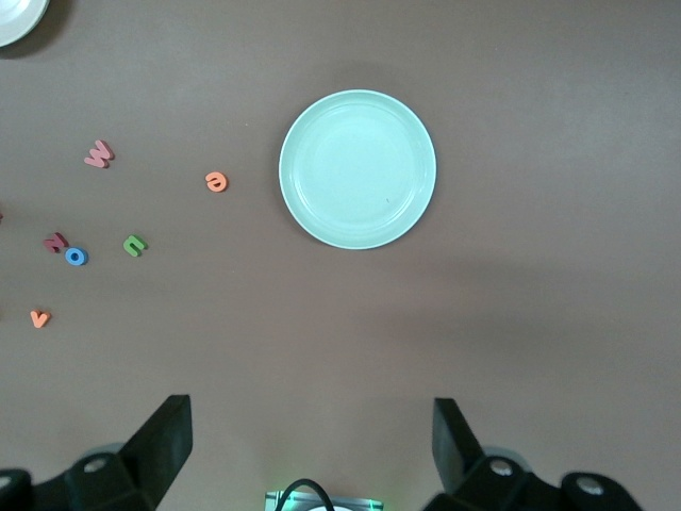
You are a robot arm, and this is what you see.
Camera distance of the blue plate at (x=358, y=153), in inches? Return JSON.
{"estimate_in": 21}
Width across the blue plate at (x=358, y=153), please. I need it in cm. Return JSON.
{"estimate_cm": 20}
